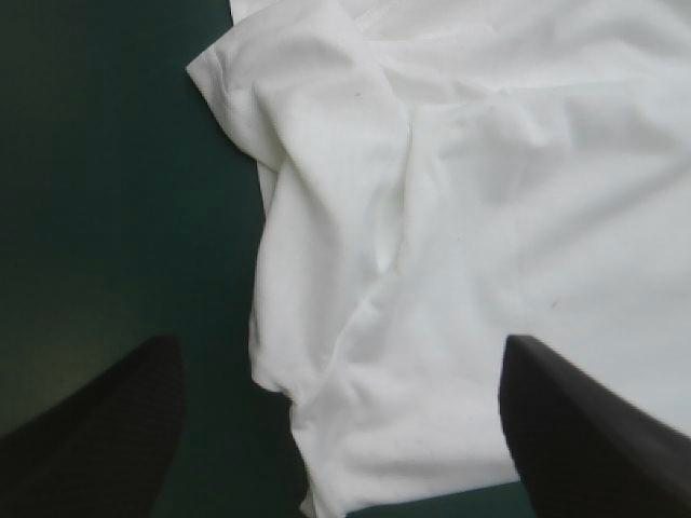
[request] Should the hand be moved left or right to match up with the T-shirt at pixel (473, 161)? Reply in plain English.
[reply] From the hand's current position, the T-shirt at pixel (473, 161) is to the right.
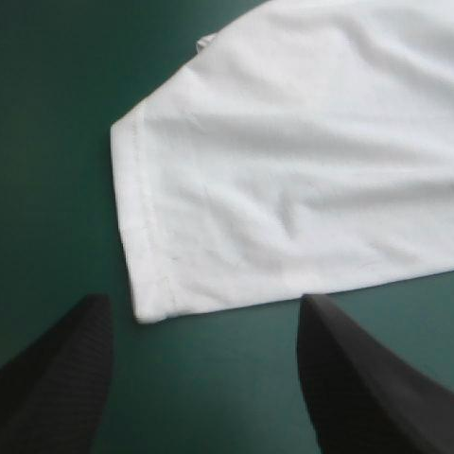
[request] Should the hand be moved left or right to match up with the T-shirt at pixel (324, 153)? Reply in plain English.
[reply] From the hand's current position, the T-shirt at pixel (324, 153) is to the right.
